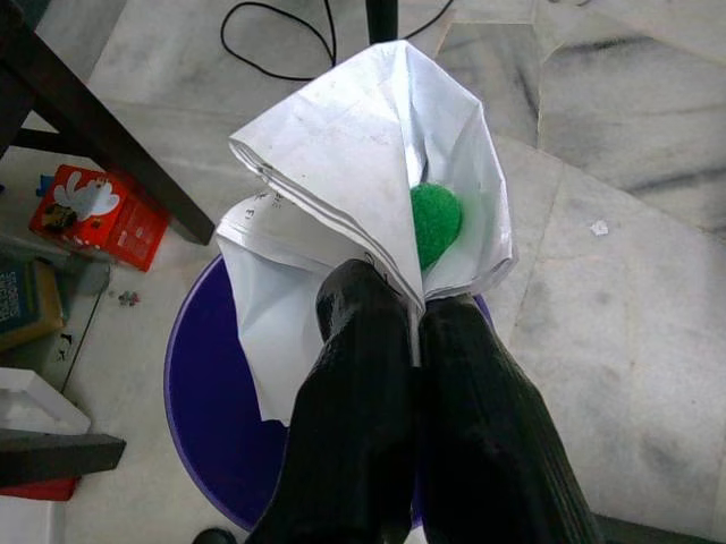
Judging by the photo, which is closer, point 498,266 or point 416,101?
point 498,266

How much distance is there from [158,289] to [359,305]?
73.7 cm

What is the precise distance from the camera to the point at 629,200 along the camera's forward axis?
2.355ft

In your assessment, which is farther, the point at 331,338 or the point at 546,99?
the point at 546,99

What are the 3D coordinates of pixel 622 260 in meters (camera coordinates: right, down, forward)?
(0.391, -0.018, 0.691)

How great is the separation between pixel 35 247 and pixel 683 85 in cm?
110.3

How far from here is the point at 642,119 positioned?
757 millimetres

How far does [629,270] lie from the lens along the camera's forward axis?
68.6cm

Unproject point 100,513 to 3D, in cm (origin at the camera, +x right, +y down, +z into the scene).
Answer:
(-36.7, 33.8, 64.5)

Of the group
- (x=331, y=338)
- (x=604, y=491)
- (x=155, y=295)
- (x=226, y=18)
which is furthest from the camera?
(x=226, y=18)

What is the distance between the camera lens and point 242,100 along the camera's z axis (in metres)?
0.827

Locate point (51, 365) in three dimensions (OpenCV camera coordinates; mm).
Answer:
(-469, 141, 694)

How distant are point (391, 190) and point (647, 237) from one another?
74.4 centimetres

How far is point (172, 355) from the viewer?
15.04 inches

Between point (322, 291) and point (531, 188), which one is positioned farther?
point (531, 188)

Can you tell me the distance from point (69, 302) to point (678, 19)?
3.734 feet

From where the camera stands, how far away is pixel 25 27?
375mm

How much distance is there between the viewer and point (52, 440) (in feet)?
1.819

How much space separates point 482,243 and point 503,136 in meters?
0.736

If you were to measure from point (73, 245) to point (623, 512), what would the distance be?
0.835 metres

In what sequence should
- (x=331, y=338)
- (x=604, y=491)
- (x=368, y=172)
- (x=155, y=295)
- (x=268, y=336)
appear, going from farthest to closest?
1. (x=155, y=295)
2. (x=604, y=491)
3. (x=268, y=336)
4. (x=368, y=172)
5. (x=331, y=338)

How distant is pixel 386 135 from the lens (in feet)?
0.336

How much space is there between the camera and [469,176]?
103mm
